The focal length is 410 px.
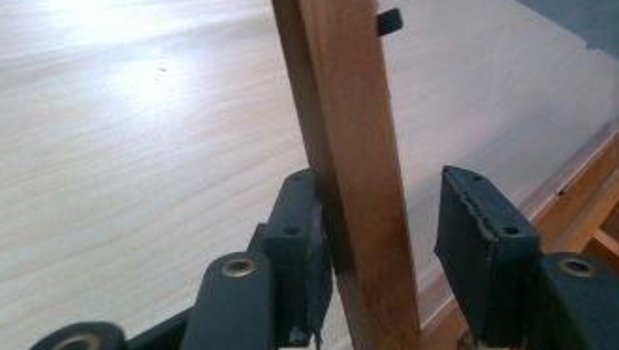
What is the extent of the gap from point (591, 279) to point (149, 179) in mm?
197

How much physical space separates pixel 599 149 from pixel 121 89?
268 mm

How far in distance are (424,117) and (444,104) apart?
0.01m

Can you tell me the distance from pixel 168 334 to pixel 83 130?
19.3 cm

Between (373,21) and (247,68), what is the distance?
23.1 cm

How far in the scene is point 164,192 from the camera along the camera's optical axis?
0.21m

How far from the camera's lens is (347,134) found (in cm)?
7.4

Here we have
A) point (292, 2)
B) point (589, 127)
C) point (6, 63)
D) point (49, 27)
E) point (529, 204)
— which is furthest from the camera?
point (49, 27)

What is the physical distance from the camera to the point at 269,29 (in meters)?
0.34

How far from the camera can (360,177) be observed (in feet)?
0.25

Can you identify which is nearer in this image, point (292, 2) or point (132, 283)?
point (292, 2)

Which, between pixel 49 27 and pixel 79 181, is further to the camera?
pixel 49 27

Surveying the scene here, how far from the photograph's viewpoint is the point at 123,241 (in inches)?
7.34

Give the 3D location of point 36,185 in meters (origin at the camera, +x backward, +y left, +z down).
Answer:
(-0.198, 0.125, 0.005)

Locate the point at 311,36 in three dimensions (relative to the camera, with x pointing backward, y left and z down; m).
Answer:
(-0.067, 0.000, -0.023)

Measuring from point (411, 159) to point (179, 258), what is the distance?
0.13m

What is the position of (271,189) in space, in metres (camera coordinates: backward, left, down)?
(-0.222, 0.020, 0.008)

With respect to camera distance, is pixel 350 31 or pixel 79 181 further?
pixel 79 181

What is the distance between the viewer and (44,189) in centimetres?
19.8

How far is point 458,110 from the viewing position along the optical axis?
11.1 centimetres

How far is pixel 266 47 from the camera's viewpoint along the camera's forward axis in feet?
1.04

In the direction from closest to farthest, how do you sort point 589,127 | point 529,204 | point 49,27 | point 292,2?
point 292,2
point 529,204
point 589,127
point 49,27

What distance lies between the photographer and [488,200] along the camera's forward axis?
3.18 inches
